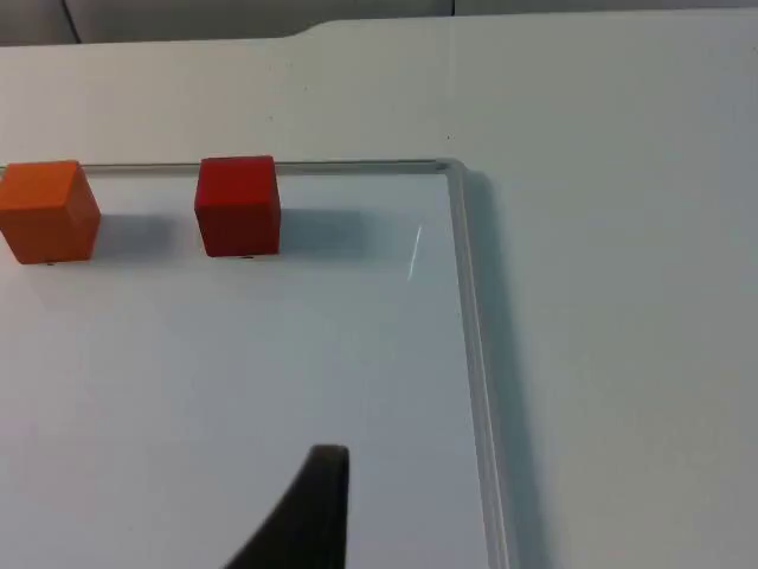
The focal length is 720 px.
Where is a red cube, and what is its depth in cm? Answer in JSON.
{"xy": [238, 206], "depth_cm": 47.5}
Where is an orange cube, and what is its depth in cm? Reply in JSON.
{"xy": [47, 211], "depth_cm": 47.4}
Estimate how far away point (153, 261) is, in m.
0.517
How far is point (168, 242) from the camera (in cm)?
52.9
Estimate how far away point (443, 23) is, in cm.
72.8
